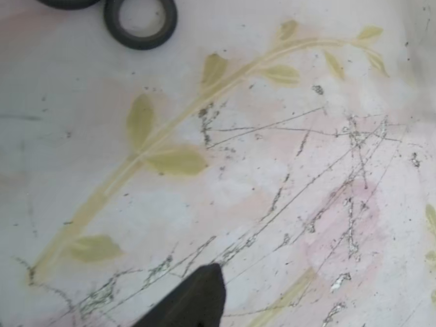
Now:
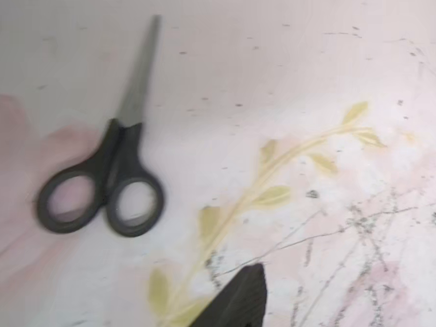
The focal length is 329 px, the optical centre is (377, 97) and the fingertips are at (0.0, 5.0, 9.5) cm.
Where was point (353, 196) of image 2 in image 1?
[353, 107]
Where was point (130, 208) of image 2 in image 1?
[132, 17]
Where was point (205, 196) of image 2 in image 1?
[217, 43]
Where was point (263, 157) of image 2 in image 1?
[281, 33]
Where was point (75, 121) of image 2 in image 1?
out of view
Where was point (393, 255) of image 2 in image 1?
[374, 176]
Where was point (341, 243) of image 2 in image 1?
[333, 147]
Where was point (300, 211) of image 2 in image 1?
[304, 100]
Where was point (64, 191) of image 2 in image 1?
out of view
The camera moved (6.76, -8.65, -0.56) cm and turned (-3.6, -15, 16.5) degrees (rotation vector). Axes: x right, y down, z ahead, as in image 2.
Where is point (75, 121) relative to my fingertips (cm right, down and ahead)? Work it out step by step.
In image 1: out of view, so can't triangulate
Estimated depth ≈ 21.0 cm
Right of the camera = (x − centre x) × depth / focal length = (75 − 377) × 21.0 / 329 = -19.3 cm
Down from the camera = (y − centre y) × depth / focal length = (121 − 97) × 21.0 / 329 = 1.5 cm
From the fingertips = (right, down, depth) − fingertips = (-19.3, 1.5, 21.0) − (0.0, 5.0, 9.5) = (-19.3, -3.5, 11.5) cm
Between the fingers? no
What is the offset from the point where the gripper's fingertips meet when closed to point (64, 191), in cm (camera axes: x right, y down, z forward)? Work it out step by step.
In image 1: out of view, so can't triangulate
Estimated depth ≈ 20.1 cm
Right of the camera ≈ -19.2 cm
Down from the camera ≈ 5.5 cm
From the fingertips = (right, down, depth) − fingertips = (-19.2, 5.5, 20.1) − (0.0, 5.0, 9.5) = (-19.2, 0.5, 10.6) cm
Between the fingers? no
